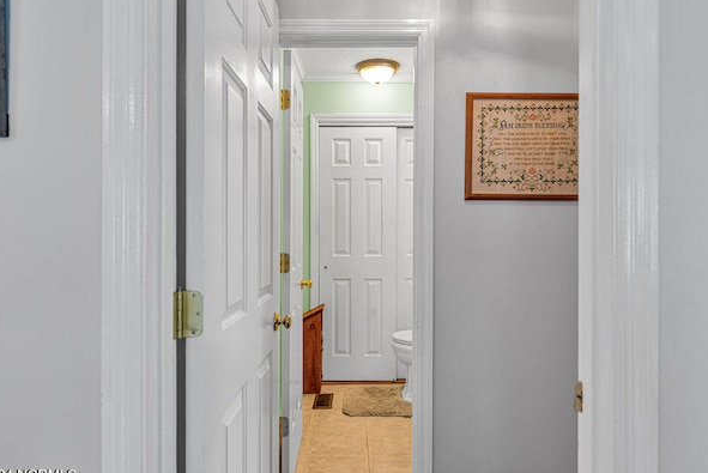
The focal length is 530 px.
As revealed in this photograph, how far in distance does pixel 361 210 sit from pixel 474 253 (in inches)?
86.1

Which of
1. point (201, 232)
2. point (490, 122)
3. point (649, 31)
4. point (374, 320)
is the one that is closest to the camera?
point (649, 31)

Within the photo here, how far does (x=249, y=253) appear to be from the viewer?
4.79 feet

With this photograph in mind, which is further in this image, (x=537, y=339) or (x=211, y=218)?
(x=537, y=339)

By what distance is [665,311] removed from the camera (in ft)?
2.85

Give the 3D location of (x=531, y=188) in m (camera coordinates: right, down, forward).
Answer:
(0.72, -0.19, 2.14)

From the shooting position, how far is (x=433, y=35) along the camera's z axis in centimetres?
212

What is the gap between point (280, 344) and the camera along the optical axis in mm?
2305

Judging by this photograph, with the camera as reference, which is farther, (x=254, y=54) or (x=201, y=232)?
(x=254, y=54)

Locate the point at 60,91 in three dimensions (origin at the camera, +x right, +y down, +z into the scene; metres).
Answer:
(-0.51, -0.25, 0.92)

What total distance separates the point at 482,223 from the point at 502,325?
421mm

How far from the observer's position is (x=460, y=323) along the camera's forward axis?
214 cm

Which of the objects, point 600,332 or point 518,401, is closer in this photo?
point 600,332

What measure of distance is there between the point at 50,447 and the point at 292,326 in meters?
1.66

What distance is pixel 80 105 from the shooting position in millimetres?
920

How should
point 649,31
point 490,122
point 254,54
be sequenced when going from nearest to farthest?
point 649,31
point 254,54
point 490,122

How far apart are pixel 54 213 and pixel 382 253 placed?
135 inches

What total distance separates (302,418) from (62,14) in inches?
106

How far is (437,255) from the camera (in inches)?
84.3

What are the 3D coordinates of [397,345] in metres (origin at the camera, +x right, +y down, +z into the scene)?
(0.31, 0.79, 3.81)

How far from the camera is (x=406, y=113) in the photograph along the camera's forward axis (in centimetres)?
417

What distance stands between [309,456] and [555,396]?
138 centimetres

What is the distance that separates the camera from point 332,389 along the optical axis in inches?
160
